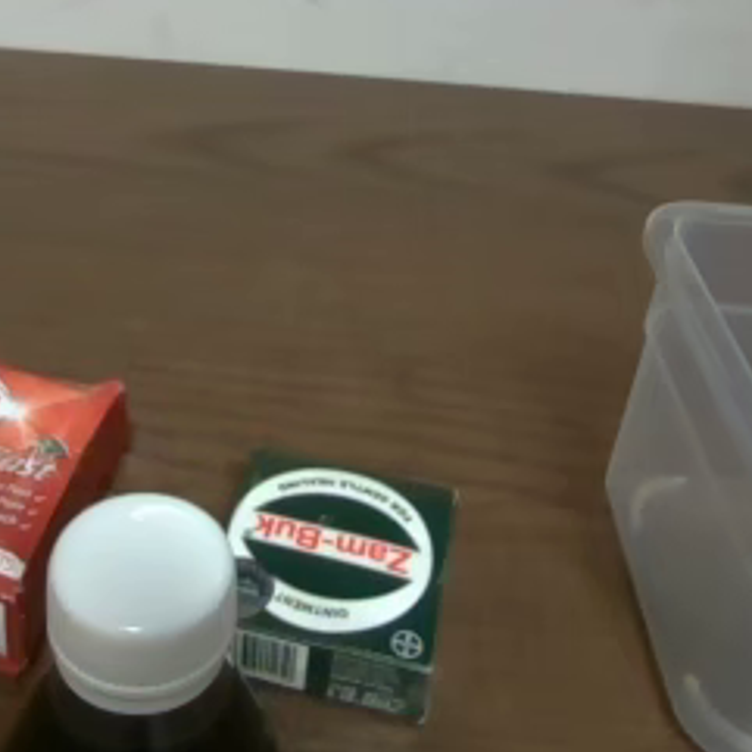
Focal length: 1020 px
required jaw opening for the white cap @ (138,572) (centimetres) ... 2.9
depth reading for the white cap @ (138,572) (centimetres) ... 15.9
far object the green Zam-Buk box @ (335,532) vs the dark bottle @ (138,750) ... green Zam-Buk box
